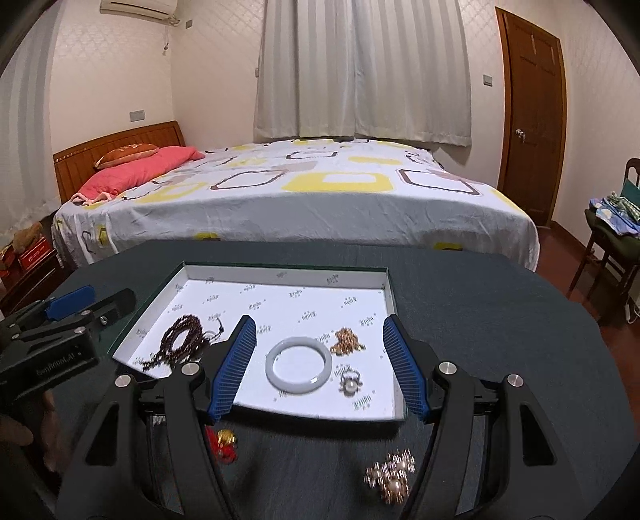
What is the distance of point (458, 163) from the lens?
163.3cm

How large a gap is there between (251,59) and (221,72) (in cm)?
29.6

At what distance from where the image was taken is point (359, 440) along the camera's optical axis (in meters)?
0.168

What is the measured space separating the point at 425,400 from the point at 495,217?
0.539m

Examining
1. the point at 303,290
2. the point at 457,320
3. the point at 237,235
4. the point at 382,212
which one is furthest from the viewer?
the point at 237,235

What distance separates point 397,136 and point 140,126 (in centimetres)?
205.5

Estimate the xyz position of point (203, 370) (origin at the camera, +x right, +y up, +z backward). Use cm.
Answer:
(-4.0, -3.8, -7.1)

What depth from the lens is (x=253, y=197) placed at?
543 millimetres

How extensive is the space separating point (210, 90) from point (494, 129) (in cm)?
240.1

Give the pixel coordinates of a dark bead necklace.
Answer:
(182, 338)

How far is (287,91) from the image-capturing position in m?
1.535

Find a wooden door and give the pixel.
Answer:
(532,120)

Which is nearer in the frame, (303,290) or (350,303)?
(350,303)

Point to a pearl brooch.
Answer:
(392, 476)

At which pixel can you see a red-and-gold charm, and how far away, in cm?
(224,444), 15.6 cm

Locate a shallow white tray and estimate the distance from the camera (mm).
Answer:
(288, 273), 348 mm

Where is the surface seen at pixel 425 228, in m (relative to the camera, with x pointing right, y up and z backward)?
(0.221, 0.061, -0.484)

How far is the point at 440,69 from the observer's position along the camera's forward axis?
1.225 m

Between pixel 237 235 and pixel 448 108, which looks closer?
pixel 237 235

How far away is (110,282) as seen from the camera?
39.3cm

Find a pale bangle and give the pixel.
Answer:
(299, 366)

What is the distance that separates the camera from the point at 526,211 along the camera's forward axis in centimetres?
165.3

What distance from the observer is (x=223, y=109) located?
1.706 meters
